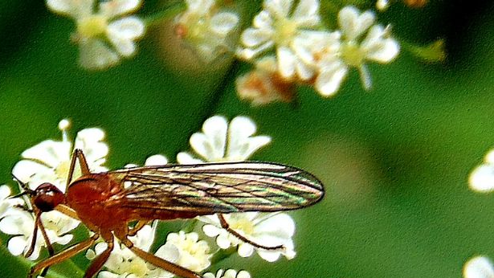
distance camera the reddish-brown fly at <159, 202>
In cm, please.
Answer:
4.7 centimetres.
